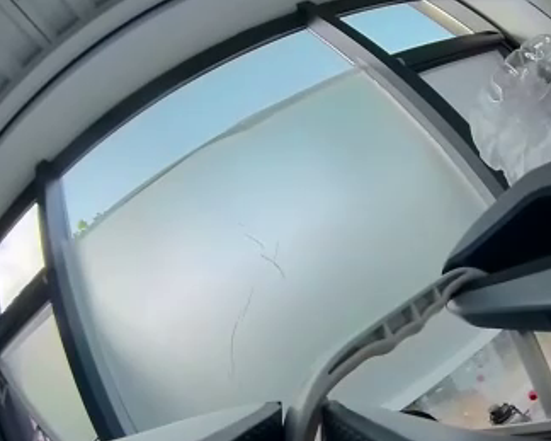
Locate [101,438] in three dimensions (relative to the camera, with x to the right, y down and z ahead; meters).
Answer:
(-0.645, 0.723, 0.611)

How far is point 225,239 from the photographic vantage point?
3.024 feet

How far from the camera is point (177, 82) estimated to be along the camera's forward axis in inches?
51.03

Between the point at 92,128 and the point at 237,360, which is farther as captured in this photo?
the point at 92,128

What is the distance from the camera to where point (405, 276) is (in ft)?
2.52

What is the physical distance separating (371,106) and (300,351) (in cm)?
101.6

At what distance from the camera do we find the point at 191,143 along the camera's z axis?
3.711 ft

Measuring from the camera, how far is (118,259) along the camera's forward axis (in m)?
0.98

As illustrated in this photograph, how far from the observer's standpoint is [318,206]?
909mm

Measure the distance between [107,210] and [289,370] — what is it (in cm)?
103.6

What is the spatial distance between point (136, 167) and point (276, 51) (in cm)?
90.4

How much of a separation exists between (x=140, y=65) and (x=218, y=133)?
60.5 centimetres

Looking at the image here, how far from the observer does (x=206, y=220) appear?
0.96 m

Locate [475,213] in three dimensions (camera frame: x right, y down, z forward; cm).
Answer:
(73.4, -5.6, 81.2)

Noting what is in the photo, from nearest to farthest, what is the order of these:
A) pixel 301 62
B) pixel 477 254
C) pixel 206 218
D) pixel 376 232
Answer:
pixel 477 254
pixel 376 232
pixel 206 218
pixel 301 62

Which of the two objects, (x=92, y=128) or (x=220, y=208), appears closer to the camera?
(x=220, y=208)

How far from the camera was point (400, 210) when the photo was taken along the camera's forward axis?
85.9 cm

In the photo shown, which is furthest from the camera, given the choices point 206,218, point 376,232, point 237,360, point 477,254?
point 206,218

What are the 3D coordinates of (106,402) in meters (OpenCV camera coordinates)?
(-0.637, 0.621, 0.697)

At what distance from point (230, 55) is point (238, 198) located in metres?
0.88

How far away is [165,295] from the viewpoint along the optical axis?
2.890 ft

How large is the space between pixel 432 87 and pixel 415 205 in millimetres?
589

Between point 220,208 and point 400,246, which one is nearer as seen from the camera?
point 400,246
